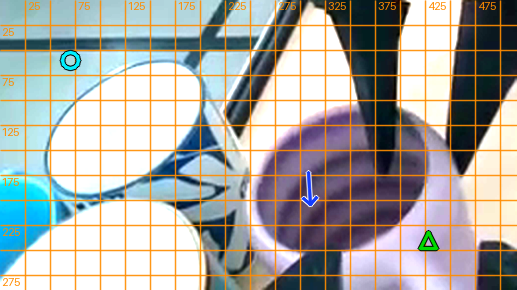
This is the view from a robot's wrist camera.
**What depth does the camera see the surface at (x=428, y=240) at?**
Roughly 0.218 m.

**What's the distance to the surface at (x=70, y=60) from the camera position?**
Roughly 2.684 m.

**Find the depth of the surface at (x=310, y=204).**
Roughly 0.286 m.

